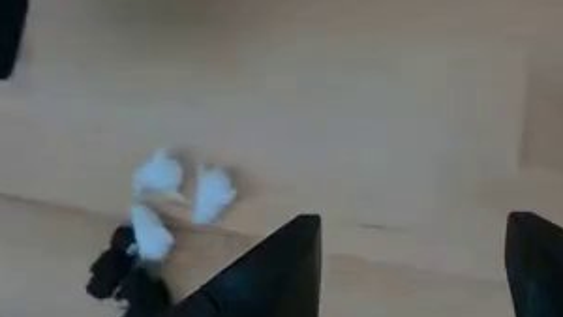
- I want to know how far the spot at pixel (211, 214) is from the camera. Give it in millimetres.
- 278 mm
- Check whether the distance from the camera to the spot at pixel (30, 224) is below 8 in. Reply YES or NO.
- NO
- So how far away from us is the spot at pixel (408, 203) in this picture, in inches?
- 9.6 in
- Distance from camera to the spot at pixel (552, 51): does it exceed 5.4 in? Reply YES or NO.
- YES
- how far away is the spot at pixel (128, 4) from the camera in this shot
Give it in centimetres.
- 29.4 cm
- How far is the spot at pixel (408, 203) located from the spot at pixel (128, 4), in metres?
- 0.161 m
